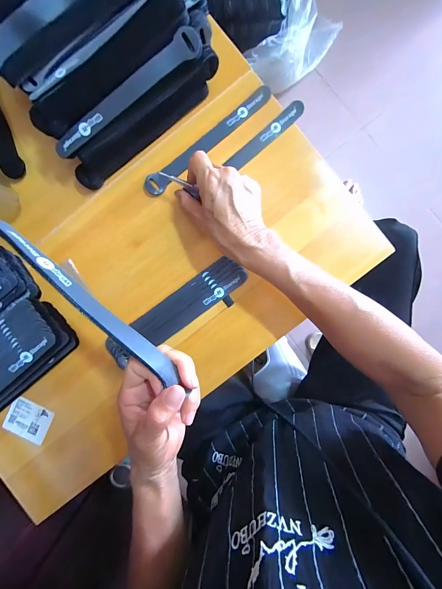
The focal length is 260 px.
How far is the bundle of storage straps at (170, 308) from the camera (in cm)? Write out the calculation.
Opposite edges: (115, 359), (243, 269)
Actual span ≈ 20.4 cm
Apparent span = sqrt((243 - 115)^2 + (359 - 269)^2) = 156 px
Distance = focal length * actual span / apparent span = 260 * 20.4 / 156 = 34.0 cm
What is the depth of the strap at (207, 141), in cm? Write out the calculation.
Opposite edges: (146, 192), (266, 87)
Actual span ≈ 20.8 cm
Apparent span = sqrt((266 - 146)^2 + (192 - 87)^2) = 159 px
Distance = focal length * actual span / apparent span = 260 * 20.8 / 159 = 34.0 cm
